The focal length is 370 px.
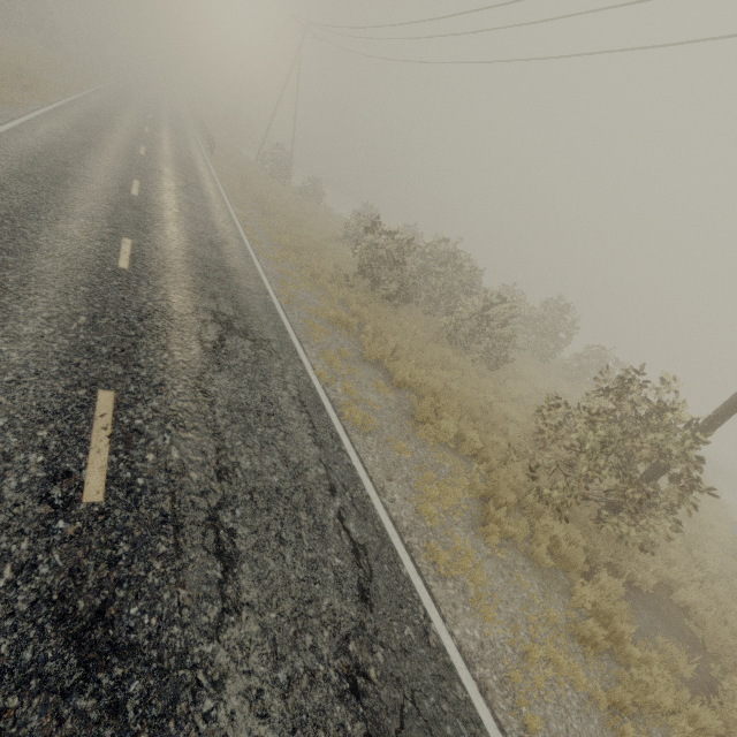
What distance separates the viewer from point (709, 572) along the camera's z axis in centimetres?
945

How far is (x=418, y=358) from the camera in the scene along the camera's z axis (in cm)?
1182

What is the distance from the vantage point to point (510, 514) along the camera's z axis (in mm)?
7566

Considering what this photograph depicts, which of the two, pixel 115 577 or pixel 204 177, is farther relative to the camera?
pixel 204 177

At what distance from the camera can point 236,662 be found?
10.5 feet

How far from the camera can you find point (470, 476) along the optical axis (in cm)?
789

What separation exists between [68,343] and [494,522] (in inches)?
295

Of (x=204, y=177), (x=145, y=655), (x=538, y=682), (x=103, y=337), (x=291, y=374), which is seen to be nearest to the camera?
(x=145, y=655)

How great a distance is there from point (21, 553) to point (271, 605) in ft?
7.24

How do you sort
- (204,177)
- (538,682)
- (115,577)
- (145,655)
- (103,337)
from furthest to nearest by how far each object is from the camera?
(204,177) → (103,337) → (538,682) → (115,577) → (145,655)

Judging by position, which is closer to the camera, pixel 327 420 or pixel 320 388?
pixel 327 420

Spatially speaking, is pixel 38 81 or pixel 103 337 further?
pixel 38 81

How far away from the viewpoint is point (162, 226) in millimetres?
10789

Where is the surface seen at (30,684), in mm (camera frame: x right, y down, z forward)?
(-2343, 2191, 2555)

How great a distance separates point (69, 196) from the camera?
949 centimetres

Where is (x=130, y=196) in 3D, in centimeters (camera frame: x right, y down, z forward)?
(-747, -541, 1157)

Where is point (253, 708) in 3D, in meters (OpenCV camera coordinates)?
(-0.93, 2.78, 3.01)

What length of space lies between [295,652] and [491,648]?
2.79 meters

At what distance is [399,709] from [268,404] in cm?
438

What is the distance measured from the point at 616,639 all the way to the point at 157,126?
34.8m

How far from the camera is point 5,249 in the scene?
6465 mm

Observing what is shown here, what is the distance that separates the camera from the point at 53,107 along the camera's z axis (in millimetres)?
16844
